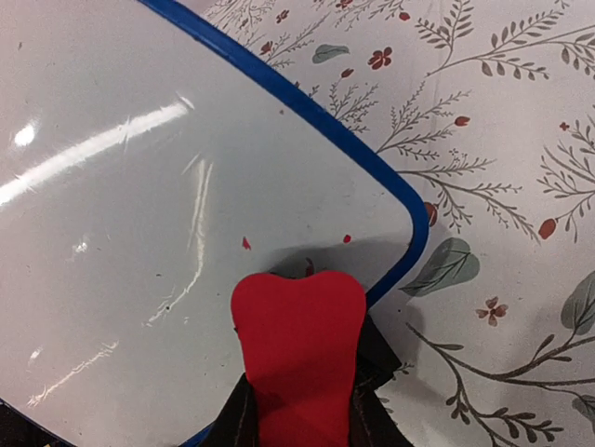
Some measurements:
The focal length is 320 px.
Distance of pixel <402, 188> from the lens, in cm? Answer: 9.5 centimetres
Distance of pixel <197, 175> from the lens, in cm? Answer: 9.1 centimetres
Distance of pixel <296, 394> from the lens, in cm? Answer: 7.8 centimetres
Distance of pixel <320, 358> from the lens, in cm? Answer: 8.0 centimetres
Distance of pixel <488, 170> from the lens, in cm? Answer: 11.4 centimetres
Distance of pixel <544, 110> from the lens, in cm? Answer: 10.2 centimetres
